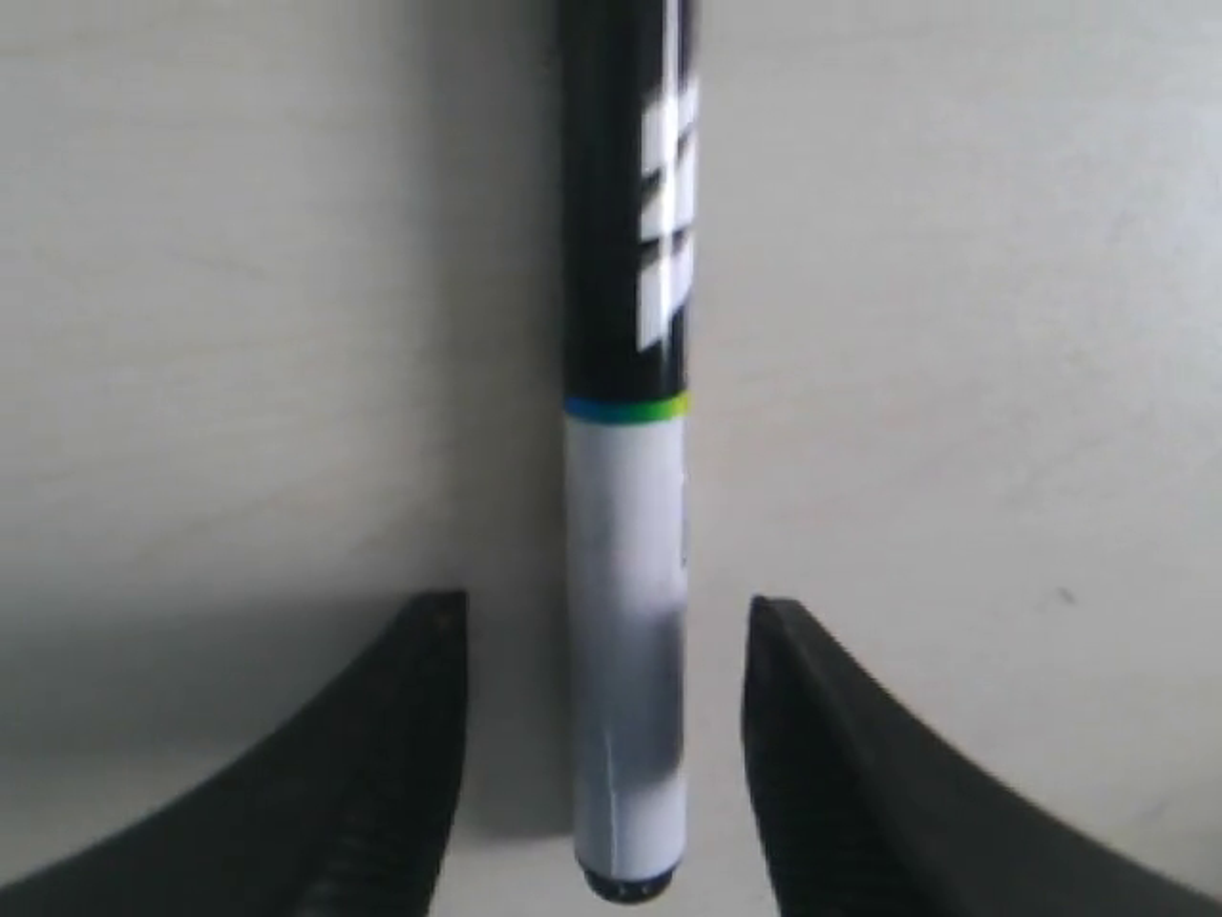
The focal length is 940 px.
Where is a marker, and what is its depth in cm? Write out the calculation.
Pixel: (629, 575)
Opposite edges: (566, 453), (685, 451)
Size in the image = sqrt((685 - 566)**2 + (453 - 451)**2) = 119 px
True size ~ 1.4 cm
Depth = focal length * true size / size in the image = 940 * 1.4 / 119 = 11.1 cm
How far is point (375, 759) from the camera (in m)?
0.080
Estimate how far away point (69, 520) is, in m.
0.109
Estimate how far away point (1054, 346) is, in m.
0.129
